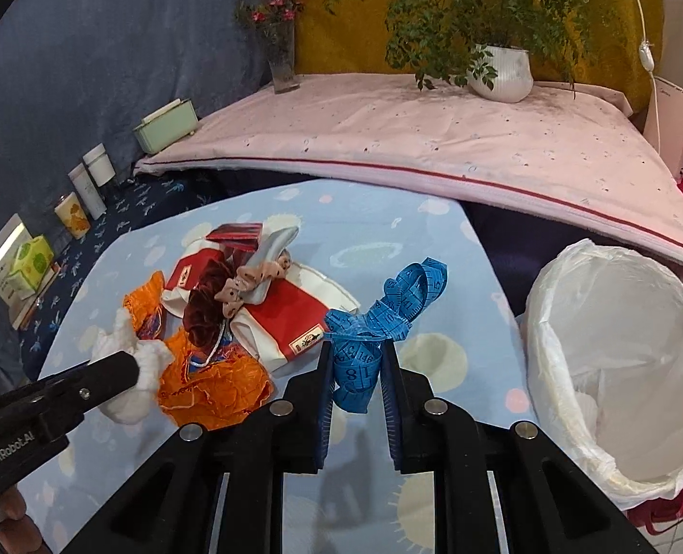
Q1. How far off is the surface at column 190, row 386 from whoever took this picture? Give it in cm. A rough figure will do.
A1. Roughly 18 centimeters.

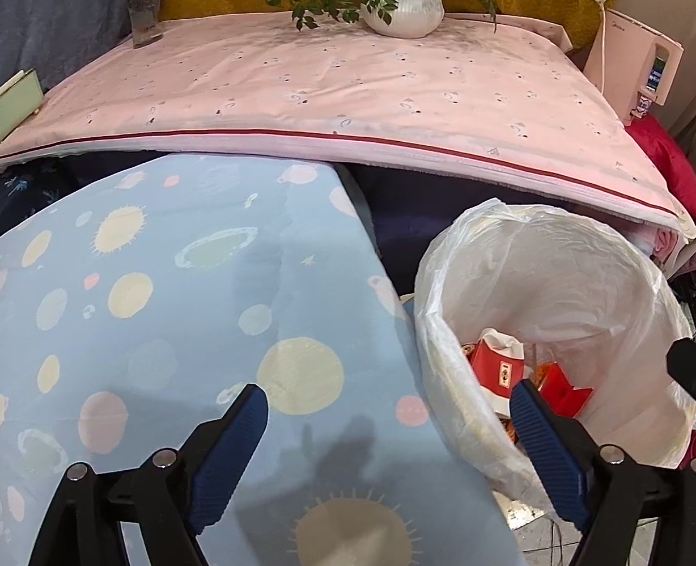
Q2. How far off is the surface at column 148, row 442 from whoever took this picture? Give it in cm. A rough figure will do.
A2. Roughly 18 centimeters.

